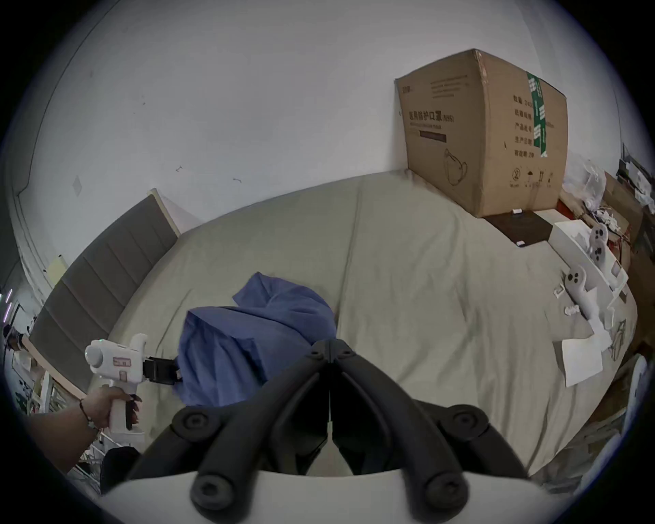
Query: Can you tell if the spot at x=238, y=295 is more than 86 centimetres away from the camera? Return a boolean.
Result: False
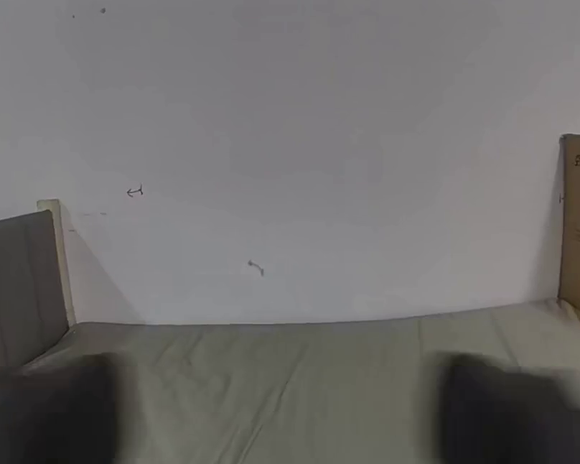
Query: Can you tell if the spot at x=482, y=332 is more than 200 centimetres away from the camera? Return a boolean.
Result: False
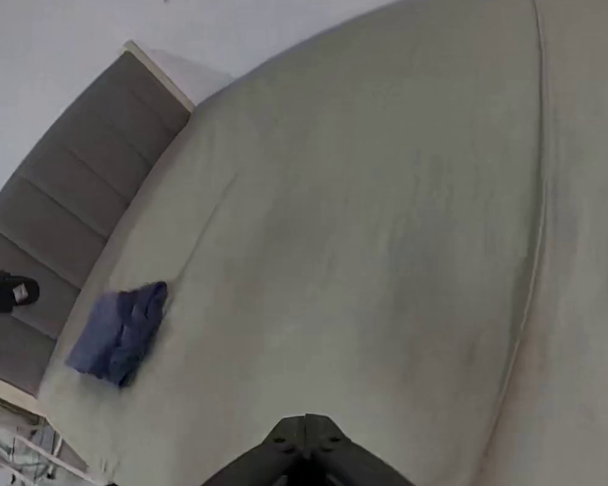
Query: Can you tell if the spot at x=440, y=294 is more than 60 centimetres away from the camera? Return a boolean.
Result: False
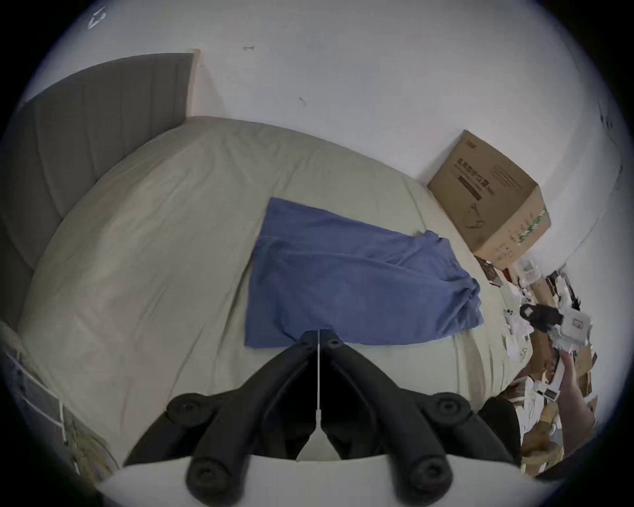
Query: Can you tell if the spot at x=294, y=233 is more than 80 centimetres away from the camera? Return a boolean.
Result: False
